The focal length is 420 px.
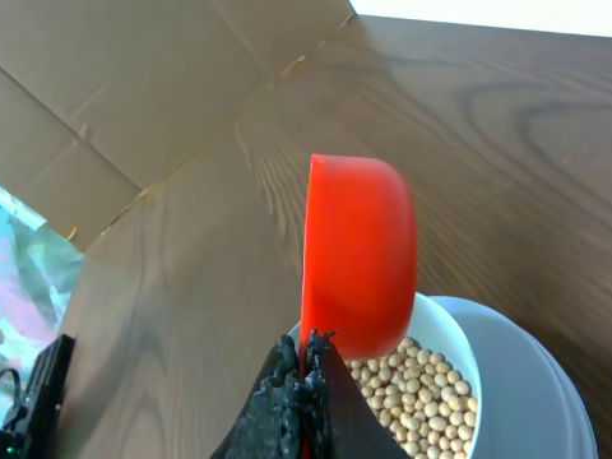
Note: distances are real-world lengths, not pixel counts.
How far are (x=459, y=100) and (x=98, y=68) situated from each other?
68.0 cm

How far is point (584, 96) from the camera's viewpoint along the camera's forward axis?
1.131 ft

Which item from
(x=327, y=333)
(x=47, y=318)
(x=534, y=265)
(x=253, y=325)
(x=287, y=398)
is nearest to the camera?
(x=287, y=398)

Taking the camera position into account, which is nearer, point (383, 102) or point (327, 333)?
point (327, 333)

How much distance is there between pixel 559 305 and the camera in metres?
0.249

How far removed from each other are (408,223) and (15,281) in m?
1.110

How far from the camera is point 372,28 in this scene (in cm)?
74.6

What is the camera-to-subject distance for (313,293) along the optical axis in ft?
0.341

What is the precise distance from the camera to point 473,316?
232 mm

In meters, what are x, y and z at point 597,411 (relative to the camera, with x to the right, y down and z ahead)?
(0.142, 0.089, 0.206)

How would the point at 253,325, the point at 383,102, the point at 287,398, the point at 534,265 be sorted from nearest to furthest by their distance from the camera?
the point at 287,398
the point at 534,265
the point at 253,325
the point at 383,102

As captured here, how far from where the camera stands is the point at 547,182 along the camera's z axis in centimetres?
31.1

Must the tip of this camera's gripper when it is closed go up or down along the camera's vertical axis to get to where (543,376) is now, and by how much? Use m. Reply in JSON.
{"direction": "down", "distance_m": 0.034}

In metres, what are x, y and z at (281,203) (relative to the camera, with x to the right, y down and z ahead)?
(-0.032, -0.033, 0.529)

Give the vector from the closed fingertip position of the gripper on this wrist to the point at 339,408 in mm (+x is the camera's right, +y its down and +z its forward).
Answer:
(9, -6, -29)

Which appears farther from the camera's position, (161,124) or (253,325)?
(161,124)

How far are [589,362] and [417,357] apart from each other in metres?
0.088

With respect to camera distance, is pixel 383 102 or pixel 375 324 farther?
pixel 383 102

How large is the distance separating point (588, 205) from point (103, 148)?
0.855 metres

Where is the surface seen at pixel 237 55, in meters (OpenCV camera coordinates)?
(-0.140, -0.356, 0.837)

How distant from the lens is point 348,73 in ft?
2.228

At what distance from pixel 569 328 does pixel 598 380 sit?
0.032 meters

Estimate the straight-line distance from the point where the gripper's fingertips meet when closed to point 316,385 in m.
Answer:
0.021

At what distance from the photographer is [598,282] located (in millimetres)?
244

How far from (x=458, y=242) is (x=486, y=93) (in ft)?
0.626

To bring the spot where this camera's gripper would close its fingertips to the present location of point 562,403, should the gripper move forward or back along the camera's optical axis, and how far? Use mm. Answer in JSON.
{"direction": "forward", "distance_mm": 89}

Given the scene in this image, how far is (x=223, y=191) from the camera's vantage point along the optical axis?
662 millimetres
